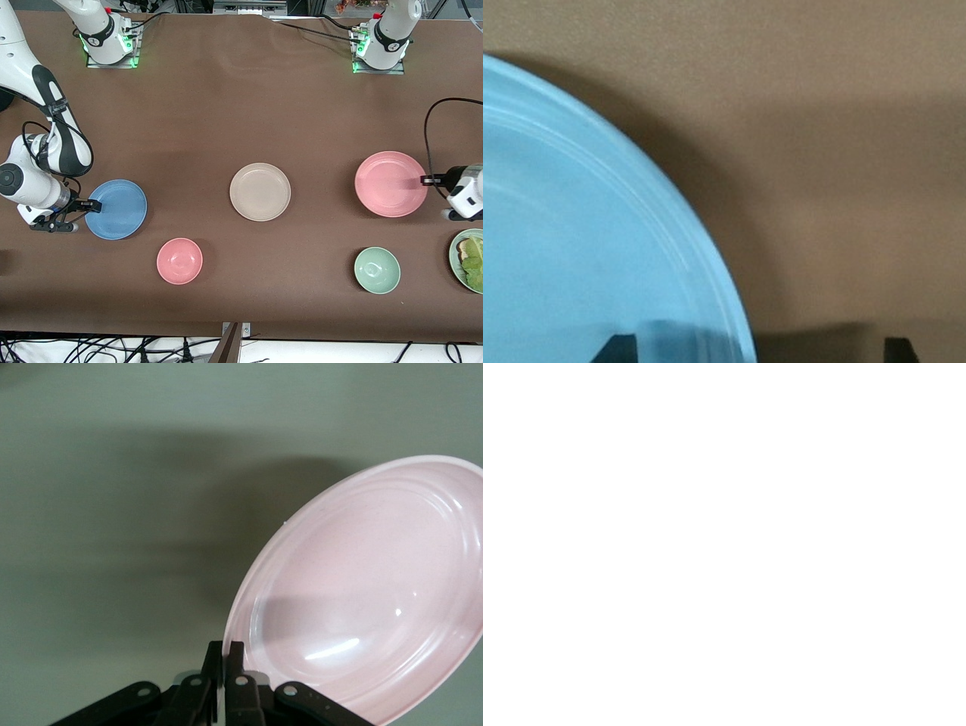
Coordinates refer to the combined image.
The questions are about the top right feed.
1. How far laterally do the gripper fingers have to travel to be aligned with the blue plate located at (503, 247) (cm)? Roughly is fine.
8 centimetres left.
